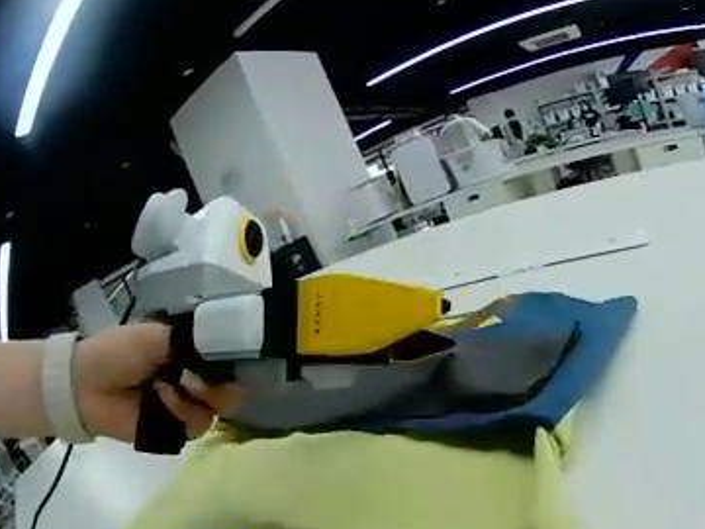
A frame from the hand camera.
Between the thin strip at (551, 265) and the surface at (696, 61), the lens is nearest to the thin strip at (551, 265).
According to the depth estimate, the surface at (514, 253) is 0.5 metres from the camera.
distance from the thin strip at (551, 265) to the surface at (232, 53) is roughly 3.2 metres
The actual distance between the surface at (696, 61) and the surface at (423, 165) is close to 4.0 metres.
